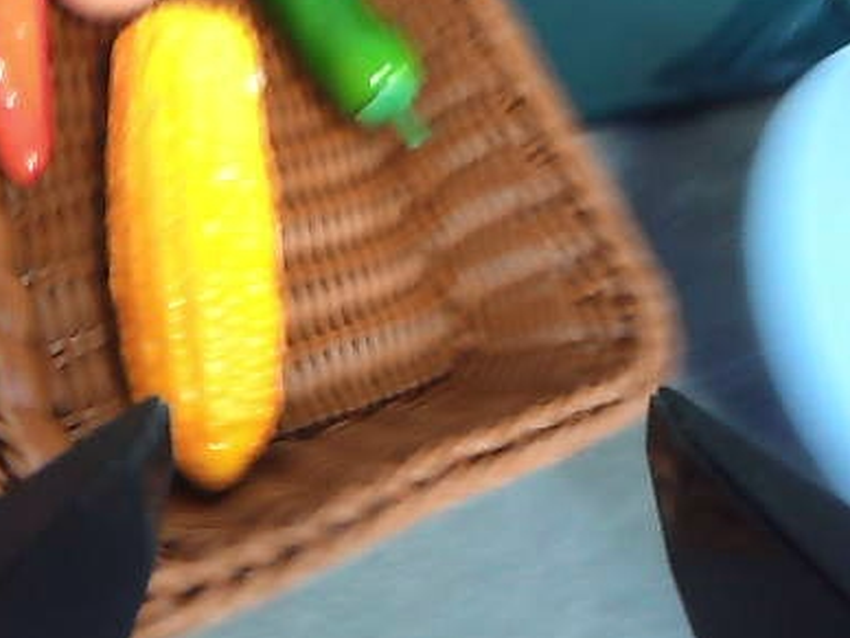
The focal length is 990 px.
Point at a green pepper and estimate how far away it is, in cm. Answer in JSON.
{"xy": [360, 58], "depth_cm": 32.3}
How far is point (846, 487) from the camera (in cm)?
32.9
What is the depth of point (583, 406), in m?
0.273
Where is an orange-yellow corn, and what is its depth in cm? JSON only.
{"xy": [193, 229], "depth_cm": 26.0}
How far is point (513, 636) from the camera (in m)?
0.302
